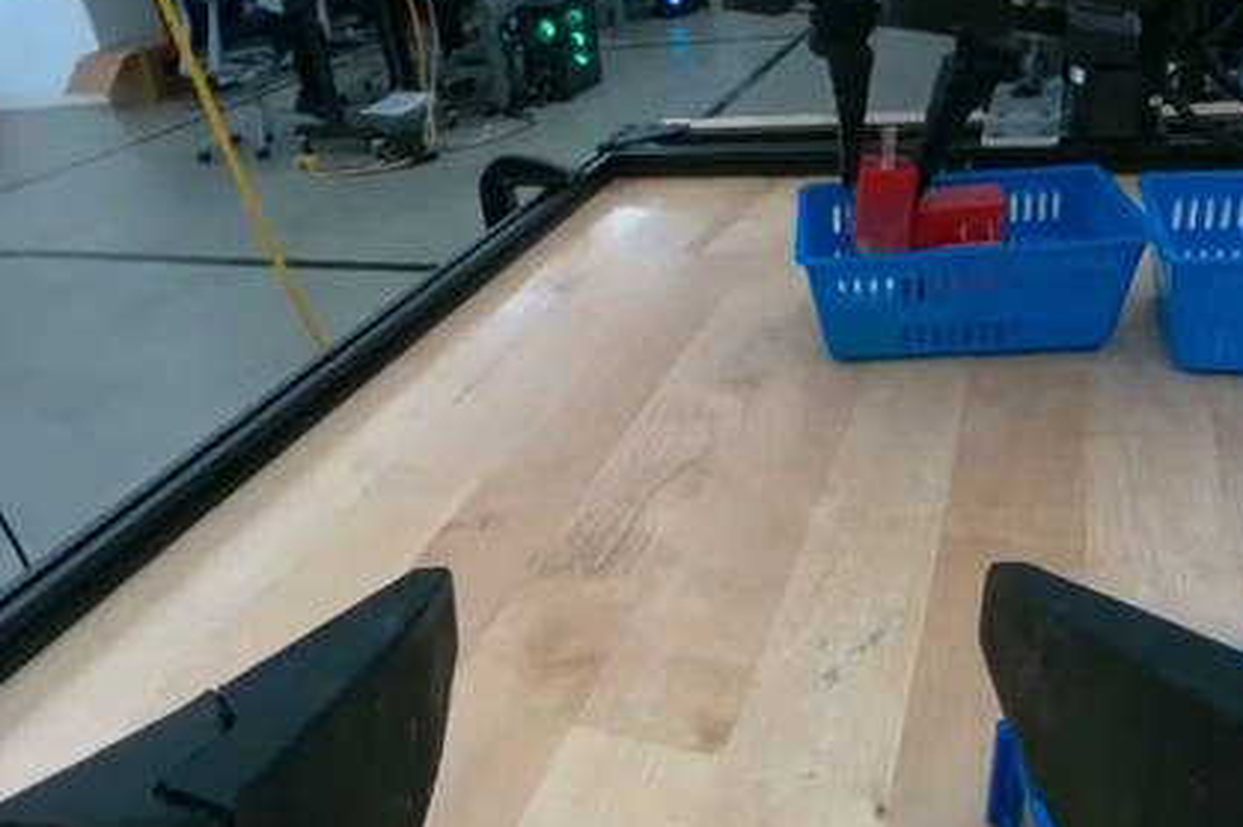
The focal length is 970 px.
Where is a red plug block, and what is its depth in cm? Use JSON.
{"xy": [964, 209], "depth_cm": 46.5}
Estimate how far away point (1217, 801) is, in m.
0.07
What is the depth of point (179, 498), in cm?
41.0
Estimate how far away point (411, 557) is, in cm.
37.1
